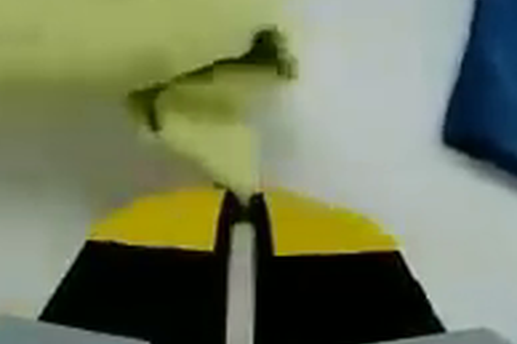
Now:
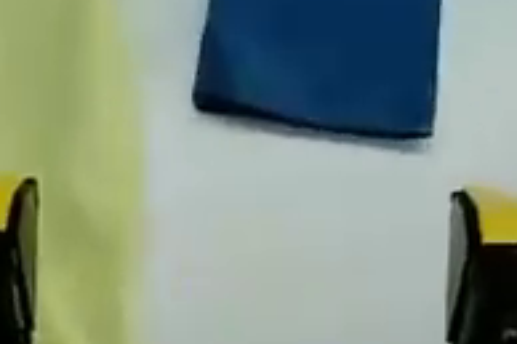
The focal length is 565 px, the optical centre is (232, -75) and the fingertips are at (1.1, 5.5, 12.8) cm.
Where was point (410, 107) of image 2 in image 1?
out of view
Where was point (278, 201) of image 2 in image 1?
[513, 269]
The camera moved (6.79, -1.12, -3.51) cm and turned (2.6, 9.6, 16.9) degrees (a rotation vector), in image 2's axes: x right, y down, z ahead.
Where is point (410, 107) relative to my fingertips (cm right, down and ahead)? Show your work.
In image 1: out of view, so can't triangulate
Estimated depth ≈ 18.1 cm
Right of the camera ≈ 6.1 cm
Down from the camera ≈ 6.3 cm
From the fingertips = (right, down, depth) - fingertips = (6.1, 6.3, 18.1) - (1.1, 5.5, 12.8) = (5.0, 0.8, 5.3) cm
Between the fingers? no
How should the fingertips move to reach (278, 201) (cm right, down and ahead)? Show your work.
In image 1: (513, 269)
Lens distortion: too large to triangulate
Estimated depth ≈ 16.7 cm
Right of the camera ≈ 1.5 cm
Down from the camera ≈ 8.9 cm
From the fingertips = (right, down, depth) - fingertips = (1.5, 8.9, 16.7) - (1.1, 5.5, 12.8) = (0.4, 3.4, 3.9) cm
Between the fingers? no
